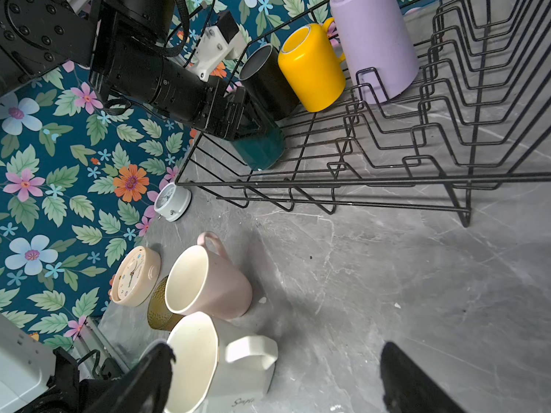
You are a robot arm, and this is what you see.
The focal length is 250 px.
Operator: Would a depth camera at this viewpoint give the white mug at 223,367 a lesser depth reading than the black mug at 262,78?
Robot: yes
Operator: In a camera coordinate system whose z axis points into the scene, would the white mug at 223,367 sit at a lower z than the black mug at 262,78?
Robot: yes
